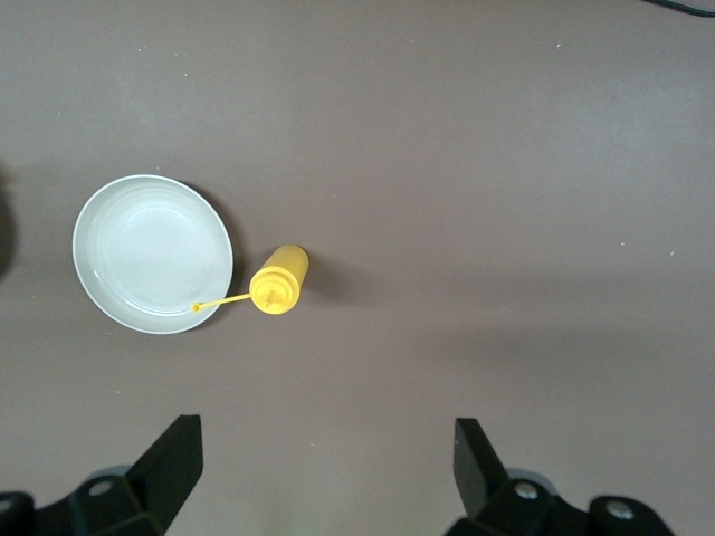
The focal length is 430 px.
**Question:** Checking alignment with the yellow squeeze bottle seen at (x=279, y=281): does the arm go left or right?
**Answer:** left

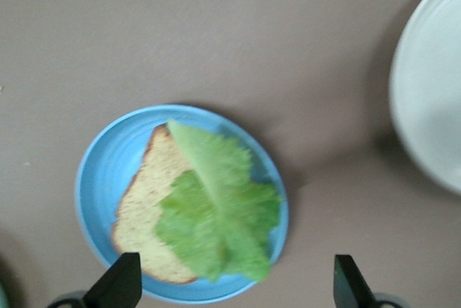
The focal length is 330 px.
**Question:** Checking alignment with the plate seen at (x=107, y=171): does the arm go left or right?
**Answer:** left

